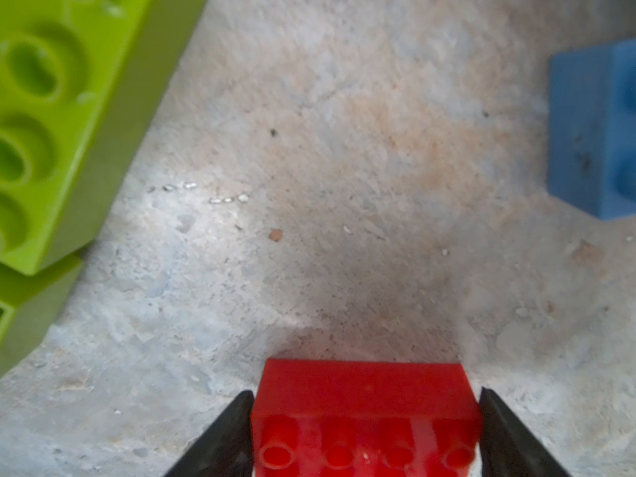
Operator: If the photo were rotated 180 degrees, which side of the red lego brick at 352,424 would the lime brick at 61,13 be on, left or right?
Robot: right
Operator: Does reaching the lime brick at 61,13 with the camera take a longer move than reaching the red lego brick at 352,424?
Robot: no
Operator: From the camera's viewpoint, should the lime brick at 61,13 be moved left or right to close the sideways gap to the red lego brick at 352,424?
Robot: right
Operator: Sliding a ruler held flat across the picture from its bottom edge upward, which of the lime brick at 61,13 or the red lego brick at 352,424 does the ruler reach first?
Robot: the red lego brick
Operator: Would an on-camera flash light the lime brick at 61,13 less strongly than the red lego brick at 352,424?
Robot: no
